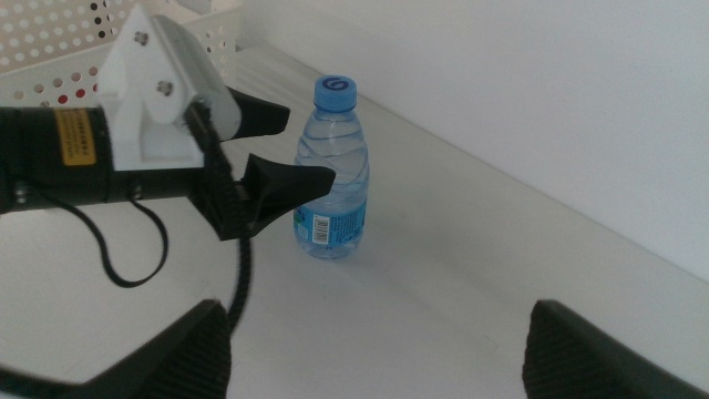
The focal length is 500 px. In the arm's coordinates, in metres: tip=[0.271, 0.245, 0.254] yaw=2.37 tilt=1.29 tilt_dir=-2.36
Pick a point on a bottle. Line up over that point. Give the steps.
Bottle: pixel (328, 220)
Going straight down, the gripper lands: below the picture
Gap right in the picture ≈ -0.016 m
Gap up in the picture ≈ 0.250 m
Picture right, in the arm's axes = (cos(yaw), sin(yaw)) = (cos(2.37), sin(2.37)) = (-0.717, 0.697)
Picture up, in the arm's axes = (-sin(yaw), cos(yaw)) = (-0.697, -0.717)
Move = gap right · picture right + gap up · picture up = -0.016 · (-0.717, 0.697) + 0.250 · (-0.697, -0.717) = (-0.163, -0.190) m
New position = tip + move = (0.271, 0.245) + (-0.163, -0.190) = (0.108, 0.055) m
Length of the move = √((-0.163)² + (-0.190)²) = 0.250 m
Lined up before moving (within 0.02 m)? 0.250 ≥ 0.02, so no
